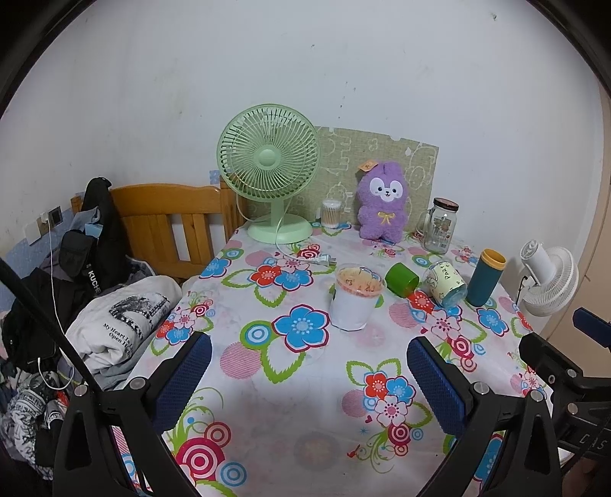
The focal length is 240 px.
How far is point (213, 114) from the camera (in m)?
0.55
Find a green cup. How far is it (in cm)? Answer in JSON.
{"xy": [401, 280], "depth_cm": 38.6}
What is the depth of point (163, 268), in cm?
80.7
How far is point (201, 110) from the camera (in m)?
0.54
